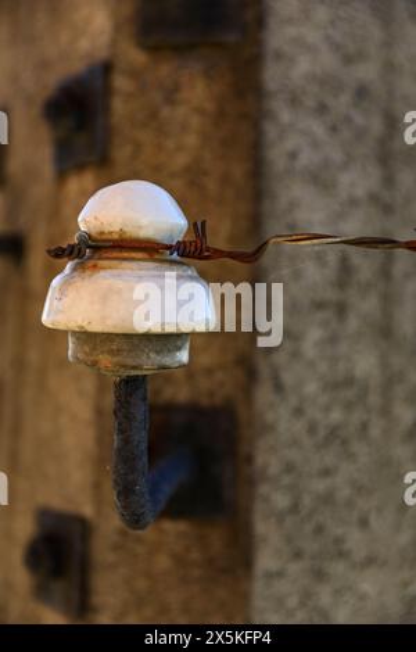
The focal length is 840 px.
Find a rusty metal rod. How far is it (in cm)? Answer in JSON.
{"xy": [135, 458], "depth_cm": 30.5}
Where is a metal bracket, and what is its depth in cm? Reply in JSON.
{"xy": [79, 118], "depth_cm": 43.4}
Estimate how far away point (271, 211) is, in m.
0.399
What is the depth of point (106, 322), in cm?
27.2
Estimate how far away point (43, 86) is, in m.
0.470
